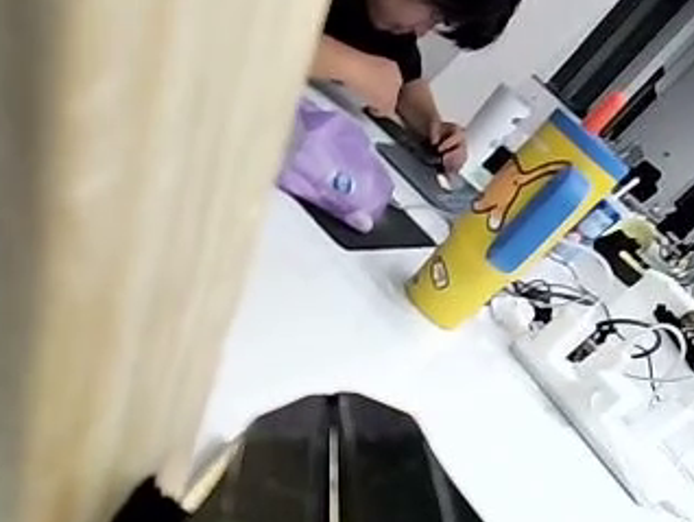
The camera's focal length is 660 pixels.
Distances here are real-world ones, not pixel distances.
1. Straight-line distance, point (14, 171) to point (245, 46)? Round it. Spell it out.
Three centimetres.
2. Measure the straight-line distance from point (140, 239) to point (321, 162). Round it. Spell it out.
Fifty-nine centimetres.
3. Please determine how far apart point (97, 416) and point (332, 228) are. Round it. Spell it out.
Fifty-six centimetres.
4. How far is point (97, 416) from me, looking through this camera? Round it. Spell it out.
Six centimetres.
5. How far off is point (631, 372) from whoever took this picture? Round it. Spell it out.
Seventy-one centimetres.
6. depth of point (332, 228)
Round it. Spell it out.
Sixty-two centimetres.
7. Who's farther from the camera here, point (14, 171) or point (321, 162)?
Point (321, 162).
